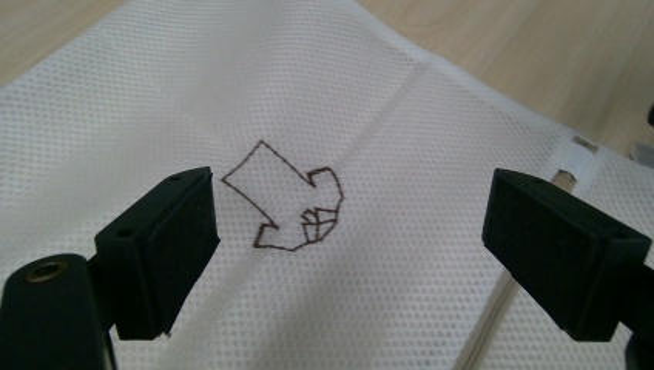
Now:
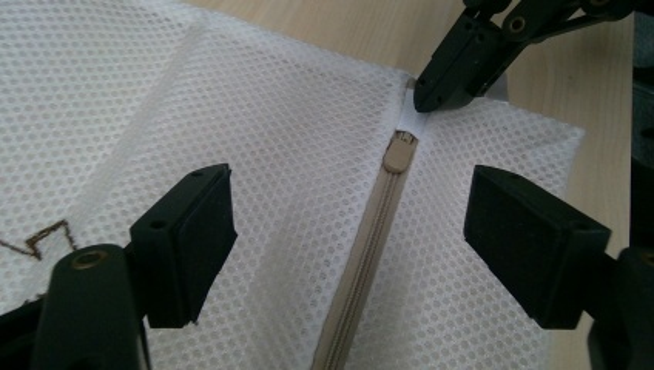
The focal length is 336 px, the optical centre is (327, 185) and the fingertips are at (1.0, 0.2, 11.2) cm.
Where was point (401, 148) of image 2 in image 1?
[563, 182]
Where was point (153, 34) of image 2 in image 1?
[391, 63]
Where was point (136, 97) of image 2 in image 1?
[369, 113]
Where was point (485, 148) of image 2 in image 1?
[630, 200]
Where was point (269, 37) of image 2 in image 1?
[472, 82]
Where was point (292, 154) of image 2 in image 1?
[476, 179]
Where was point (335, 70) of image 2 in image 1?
[519, 116]
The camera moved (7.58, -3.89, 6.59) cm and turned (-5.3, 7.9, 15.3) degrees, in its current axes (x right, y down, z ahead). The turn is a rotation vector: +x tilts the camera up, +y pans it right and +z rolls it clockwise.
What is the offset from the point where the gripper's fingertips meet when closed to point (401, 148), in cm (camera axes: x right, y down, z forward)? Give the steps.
Same point in image 1: (563, 182)
Lens distortion: small
With the camera's turn undone = (563, 182) rotated by (5.3, -7.9, -15.3) degrees = (490, 100)
Shift in x = 490 - 401 = 89 px
Pixels from centre = 490 - 327 = 163 px
Depth = (focal length * move right - pixels from centre * move ahead) / shift = (336 * 7.58 - 163 * 6.59) / 89 = (2546.88 - 1074.17) / 89 = 1472.71 / 89 = 16.5 cm
Right of the camera = (x - centre x) * depth / focal length = (401 - 327) * 16.5 / 336 = 3.6 cm
Down from the camera = (y - centre y) * depth / focal length = (148 - 185) * 16.5 / 336 = -1.8 cm
Offset = (right, down, depth) - fingertips = (3.6, -1.8, 16.5) - (1.0, 0.2, 11.2) = (2.6, -2.0, 5.3) cm
Between the fingers? no
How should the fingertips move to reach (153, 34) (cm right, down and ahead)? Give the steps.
Same point in image 1: (391, 63)
Lens distortion: small
With the camera's turn undone = (391, 63) rotated by (5.3, -7.9, -15.3) degrees = (307, 21)
Shift in x = 307 - 153 = 154 px
Pixels from centre = 307 - 327 = -20 px
Depth = (focal length * move right - pixels from centre * move ahead) / shift = (336 * 7.58 - (-20) * 6.59) / 154 = (2546.88 - (-131.8)) / 154 = 2678.68 / 154 = 17.4 cm
Right of the camera = (x - centre x) * depth / focal length = (153 - 327) * 17.4 / 336 = -9.0 cm
Down from the camera = (y - centre y) * depth / focal length = (34 - 185) * 17.4 / 336 = -7.8 cm
Offset = (right, down, depth) - fingertips = (-9.0, -7.8, 17.4) - (1.0, 0.2, 11.2) = (-10.0, -8.0, 6.2) cm
Between the fingers? no
